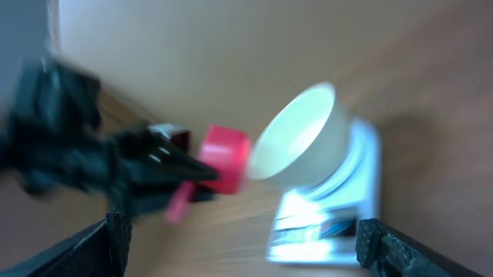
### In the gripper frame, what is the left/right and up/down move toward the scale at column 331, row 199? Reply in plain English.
Aligning the claw with the scale at column 331, row 199 in the tool frame takes 11.1 cm to the right and 13.3 cm down.

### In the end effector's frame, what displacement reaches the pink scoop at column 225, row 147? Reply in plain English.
It's 2.3 cm to the left, 5.8 cm down and 18.5 cm forward.

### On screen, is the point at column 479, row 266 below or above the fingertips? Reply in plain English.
The point at column 479, row 266 appears below the fingertips in the picture.

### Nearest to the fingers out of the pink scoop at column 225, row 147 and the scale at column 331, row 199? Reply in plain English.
The pink scoop is the closer one.

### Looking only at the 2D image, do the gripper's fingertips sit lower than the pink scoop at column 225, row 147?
Yes.

